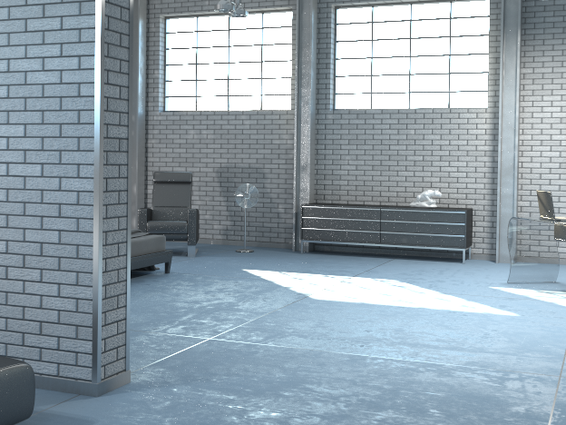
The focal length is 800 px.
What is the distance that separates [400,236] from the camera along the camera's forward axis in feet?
34.7

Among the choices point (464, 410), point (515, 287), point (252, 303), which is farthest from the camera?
point (515, 287)

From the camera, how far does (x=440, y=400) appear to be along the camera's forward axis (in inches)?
171

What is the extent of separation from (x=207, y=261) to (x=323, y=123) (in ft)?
9.14

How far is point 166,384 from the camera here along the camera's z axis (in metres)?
4.56

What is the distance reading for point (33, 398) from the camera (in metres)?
3.78

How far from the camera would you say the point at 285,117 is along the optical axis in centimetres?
1165

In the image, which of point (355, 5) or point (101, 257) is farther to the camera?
point (355, 5)

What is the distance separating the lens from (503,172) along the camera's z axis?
10331 millimetres

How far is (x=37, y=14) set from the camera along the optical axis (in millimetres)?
4337

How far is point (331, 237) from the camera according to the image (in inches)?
431

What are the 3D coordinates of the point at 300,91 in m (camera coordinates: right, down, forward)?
(0.25, -1.71, 11.31)

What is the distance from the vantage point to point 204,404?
4202mm

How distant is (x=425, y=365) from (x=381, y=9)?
23.8 ft

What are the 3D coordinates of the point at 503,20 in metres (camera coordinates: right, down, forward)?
(2.82, -2.45, 10.19)

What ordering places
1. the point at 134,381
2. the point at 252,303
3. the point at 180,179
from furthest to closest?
the point at 180,179, the point at 252,303, the point at 134,381

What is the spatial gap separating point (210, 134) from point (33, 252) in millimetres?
7827

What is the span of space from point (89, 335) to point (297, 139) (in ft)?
24.0

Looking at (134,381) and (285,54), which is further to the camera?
(285,54)

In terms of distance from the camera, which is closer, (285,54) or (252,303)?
(252,303)

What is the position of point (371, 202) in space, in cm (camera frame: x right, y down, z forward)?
(124, -14, 1124)

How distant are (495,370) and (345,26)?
24.4ft

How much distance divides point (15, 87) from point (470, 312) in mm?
4232
